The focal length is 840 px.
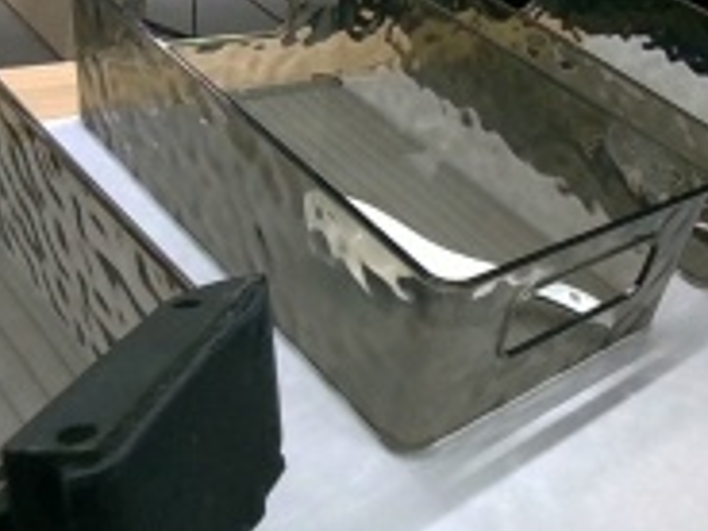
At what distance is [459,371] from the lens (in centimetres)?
27.1

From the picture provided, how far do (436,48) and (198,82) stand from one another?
155 mm

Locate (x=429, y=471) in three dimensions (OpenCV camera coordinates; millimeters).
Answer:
(26, 70, 283)

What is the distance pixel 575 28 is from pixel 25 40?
1.35 meters

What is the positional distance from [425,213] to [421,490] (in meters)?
0.16

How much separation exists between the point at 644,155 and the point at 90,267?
21.8 centimetres

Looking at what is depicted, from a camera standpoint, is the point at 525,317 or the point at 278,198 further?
the point at 525,317

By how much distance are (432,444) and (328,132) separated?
0.22 meters

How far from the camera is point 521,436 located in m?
0.30

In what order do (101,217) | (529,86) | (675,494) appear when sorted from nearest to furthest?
(101,217)
(675,494)
(529,86)

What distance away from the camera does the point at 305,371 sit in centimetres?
31.5

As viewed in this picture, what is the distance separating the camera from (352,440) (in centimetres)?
29.2

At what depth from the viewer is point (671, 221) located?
0.30 metres

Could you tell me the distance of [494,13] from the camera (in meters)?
0.46

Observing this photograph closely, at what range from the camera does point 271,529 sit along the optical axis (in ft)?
0.86

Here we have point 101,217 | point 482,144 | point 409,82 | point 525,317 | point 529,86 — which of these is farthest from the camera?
point 409,82

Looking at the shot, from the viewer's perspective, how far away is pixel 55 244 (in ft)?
0.98

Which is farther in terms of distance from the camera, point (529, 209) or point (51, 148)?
point (529, 209)

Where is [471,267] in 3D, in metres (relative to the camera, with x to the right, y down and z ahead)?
(0.054, 0.001, 0.378)

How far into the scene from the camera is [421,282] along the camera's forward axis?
0.800ft

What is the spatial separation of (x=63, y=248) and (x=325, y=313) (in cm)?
8.5

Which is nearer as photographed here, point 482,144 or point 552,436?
point 552,436

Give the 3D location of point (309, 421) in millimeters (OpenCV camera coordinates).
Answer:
(-13, 54, 296)
